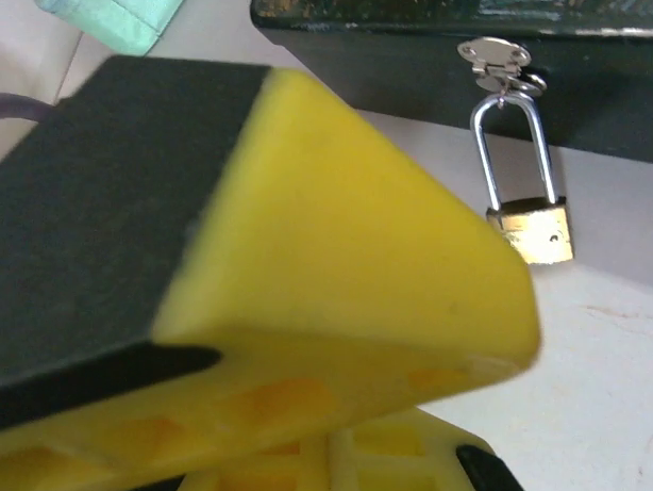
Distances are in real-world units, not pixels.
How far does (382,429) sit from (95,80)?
6.9cm

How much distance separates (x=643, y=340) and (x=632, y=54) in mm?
105

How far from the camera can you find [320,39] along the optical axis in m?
0.174

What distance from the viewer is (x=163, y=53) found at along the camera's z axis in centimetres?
40.2

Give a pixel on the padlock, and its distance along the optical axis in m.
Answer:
(531,230), 0.166 m

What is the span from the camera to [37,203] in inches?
1.58

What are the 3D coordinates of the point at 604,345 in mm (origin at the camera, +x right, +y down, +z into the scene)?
(108, 39, 162)

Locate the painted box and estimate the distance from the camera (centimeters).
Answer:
(387, 61), 17.0 centimeters

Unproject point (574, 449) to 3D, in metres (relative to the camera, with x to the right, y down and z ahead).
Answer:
(0.096, 0.079, 0.161)

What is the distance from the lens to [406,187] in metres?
0.046

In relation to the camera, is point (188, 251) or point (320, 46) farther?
point (320, 46)

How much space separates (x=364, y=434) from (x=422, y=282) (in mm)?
41

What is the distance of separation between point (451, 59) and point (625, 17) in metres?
0.053

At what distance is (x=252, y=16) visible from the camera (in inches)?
7.50

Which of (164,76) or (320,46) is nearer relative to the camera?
(164,76)

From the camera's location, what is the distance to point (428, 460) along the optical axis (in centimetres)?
6.0

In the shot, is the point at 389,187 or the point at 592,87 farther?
the point at 592,87

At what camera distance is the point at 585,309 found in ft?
0.552

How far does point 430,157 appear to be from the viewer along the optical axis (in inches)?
8.70

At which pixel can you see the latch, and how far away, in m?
(495,55), 0.130 m
